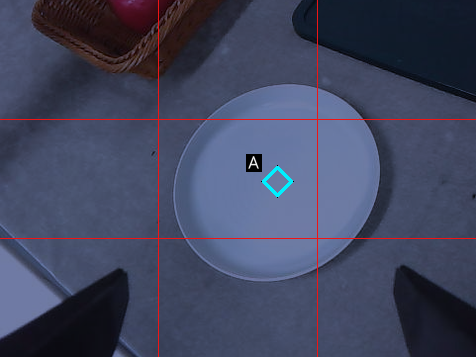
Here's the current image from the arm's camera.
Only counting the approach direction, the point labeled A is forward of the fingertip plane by 26.7 cm.
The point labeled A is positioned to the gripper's right.
